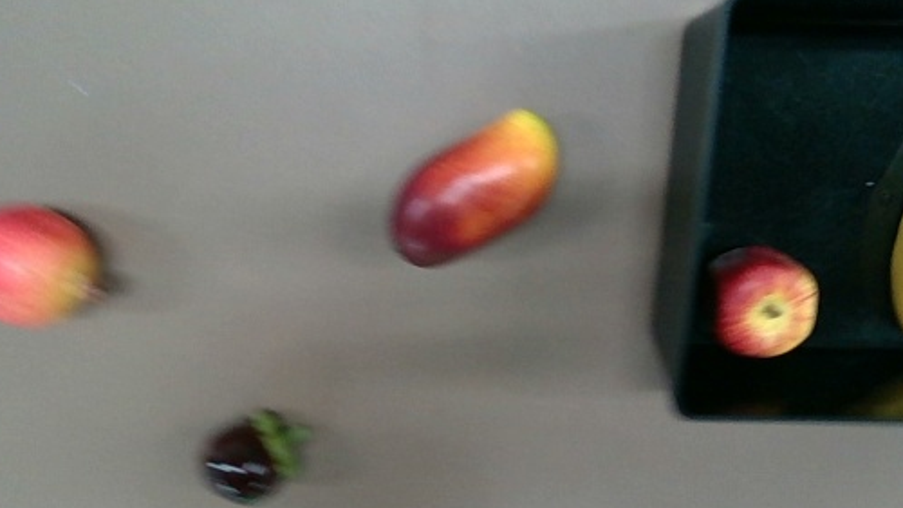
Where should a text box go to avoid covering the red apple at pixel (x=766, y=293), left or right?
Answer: Left.
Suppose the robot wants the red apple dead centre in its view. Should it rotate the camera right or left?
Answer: Right.
